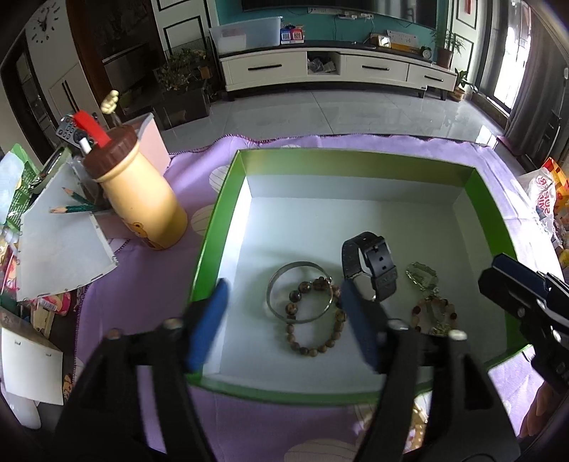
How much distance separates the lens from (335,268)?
0.206 meters

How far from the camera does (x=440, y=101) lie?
4.796 feet

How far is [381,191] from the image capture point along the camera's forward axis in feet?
0.763

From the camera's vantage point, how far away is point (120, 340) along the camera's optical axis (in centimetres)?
5.7

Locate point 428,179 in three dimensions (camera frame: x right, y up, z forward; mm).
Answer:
(163, 52, 205)

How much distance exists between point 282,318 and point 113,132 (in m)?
0.237

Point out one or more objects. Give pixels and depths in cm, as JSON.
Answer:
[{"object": "green box", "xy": [210, 235], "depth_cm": 15.5}]

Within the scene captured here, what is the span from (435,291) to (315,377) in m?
0.142

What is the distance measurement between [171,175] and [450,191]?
1.311 ft

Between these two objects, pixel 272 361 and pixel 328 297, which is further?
pixel 328 297

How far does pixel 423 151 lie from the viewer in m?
0.306

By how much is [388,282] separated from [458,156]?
346mm

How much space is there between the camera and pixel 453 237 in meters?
0.208

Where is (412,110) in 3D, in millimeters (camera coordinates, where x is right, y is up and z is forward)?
(979, 879, 1291)

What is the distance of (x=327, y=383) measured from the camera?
145 mm

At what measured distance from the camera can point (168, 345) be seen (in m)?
0.060

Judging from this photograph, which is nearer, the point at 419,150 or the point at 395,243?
the point at 395,243

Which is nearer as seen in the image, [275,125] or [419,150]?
[419,150]
